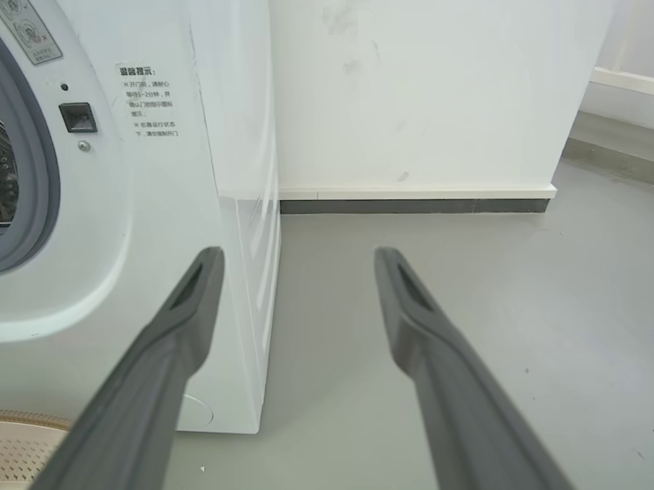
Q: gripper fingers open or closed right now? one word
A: Open
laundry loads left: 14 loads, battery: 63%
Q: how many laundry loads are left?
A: There are 14 loads left.
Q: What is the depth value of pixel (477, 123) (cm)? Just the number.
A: 87.0
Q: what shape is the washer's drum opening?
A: It looks round, though only its right side is in view.
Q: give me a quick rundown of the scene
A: A white front-loading washing machine stands on the left, with a bit of a beige perforated basket at the bottom left corner. A scuffed white wall is behind it, and the smooth grey floor to the right is mostly clear. Two grey gripper fingers reach in from the bottom.
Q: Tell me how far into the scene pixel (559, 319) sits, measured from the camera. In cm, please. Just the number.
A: 76.4
